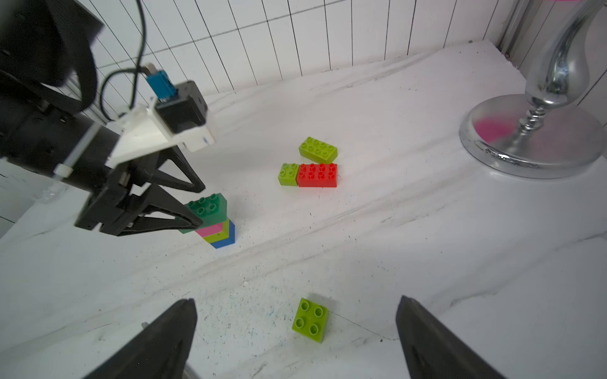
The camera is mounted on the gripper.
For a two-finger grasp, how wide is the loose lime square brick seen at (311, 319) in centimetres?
3.4
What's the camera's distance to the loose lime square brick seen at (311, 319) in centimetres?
23.0
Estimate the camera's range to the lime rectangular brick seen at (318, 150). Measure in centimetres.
37.7
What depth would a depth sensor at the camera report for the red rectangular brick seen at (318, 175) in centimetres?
33.9
